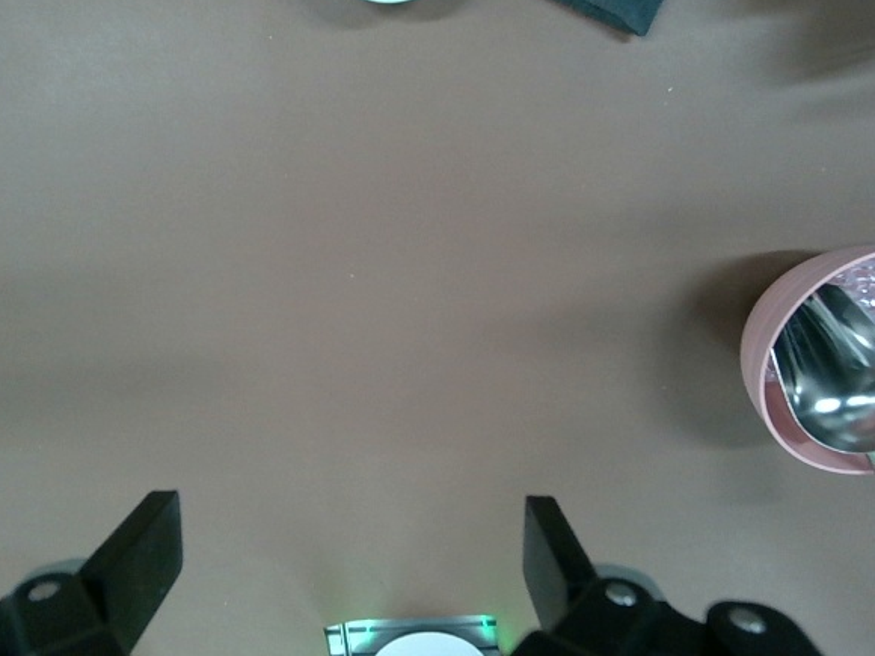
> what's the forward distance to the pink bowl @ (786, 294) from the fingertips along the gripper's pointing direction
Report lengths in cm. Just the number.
30.6
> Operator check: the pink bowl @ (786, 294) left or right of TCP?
right
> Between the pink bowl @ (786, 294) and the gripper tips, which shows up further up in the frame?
the pink bowl @ (786, 294)
